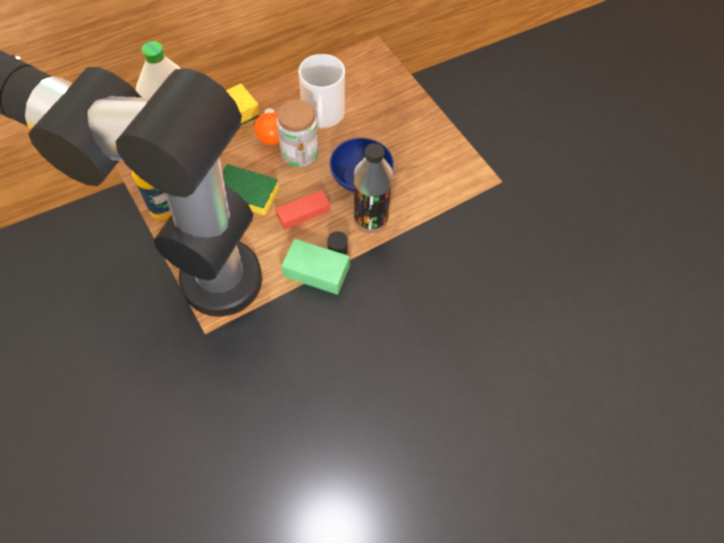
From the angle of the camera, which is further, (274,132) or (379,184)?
(274,132)

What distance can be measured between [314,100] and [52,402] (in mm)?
694

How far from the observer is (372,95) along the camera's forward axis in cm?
138.6

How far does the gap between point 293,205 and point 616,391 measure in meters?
0.633

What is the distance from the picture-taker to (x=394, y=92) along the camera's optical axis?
1391 mm

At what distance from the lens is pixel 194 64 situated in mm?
1587

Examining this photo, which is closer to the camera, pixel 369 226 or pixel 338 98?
pixel 369 226

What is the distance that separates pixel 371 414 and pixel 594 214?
562 mm

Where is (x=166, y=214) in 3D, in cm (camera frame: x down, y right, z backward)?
(-10.2, -35.2, -122.6)

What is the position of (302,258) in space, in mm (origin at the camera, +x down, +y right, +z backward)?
(-22, -101, -1157)

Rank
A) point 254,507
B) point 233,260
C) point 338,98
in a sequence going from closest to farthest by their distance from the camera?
1. point 254,507
2. point 233,260
3. point 338,98

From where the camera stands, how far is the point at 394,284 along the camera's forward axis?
3.867ft

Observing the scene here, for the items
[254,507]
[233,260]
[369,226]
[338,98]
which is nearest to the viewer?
[254,507]

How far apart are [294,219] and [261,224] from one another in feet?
0.208

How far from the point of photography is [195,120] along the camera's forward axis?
779mm

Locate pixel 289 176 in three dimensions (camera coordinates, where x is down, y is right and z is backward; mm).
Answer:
(-179, -138, -1284)

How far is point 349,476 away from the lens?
1021mm

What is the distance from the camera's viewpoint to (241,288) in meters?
1.130

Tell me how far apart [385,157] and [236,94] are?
0.324 metres

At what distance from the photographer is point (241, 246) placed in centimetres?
116.9

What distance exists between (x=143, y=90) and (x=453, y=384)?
67.3 cm

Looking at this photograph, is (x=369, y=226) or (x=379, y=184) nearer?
(x=379, y=184)

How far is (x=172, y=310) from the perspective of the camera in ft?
3.762
